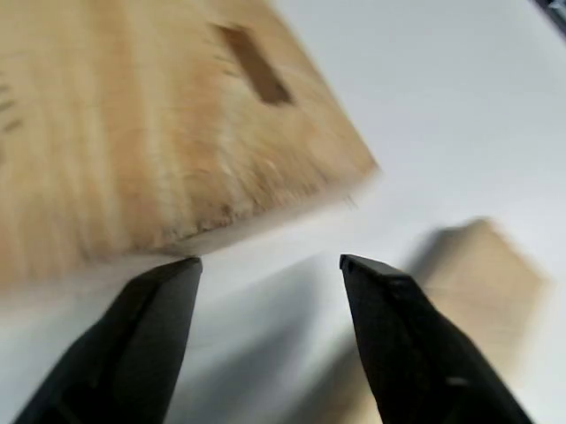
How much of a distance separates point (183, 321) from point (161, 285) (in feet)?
0.061

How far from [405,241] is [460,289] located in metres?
0.033

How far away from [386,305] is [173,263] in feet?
0.197

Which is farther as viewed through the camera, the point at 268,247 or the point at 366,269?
the point at 268,247

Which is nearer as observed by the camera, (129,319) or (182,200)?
(129,319)

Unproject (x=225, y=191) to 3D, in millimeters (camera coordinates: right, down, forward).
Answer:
(-19, -14, 92)

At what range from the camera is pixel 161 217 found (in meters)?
0.083

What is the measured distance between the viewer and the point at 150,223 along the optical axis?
0.082 m

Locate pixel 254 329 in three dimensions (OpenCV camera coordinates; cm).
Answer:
(-1.0, 3.9, 10.9)

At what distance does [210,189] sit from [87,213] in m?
0.036

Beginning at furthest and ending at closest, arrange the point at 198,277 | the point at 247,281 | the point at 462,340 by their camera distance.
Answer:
the point at 247,281 → the point at 198,277 → the point at 462,340

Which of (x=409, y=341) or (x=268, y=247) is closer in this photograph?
(x=409, y=341)

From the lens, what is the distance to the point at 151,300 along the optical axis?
0.066m

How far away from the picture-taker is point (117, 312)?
63 mm

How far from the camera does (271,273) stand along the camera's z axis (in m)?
0.116

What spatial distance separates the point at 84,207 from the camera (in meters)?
0.079

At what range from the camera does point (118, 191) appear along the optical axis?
3.22 inches

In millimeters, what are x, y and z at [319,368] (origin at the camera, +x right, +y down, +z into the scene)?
(17, 56, 111)

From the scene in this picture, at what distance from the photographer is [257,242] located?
0.116m

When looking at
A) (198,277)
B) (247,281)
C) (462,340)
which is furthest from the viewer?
(247,281)

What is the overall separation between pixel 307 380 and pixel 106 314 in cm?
8.0

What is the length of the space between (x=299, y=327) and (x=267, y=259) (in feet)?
0.104

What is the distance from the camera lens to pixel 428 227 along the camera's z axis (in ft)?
0.494
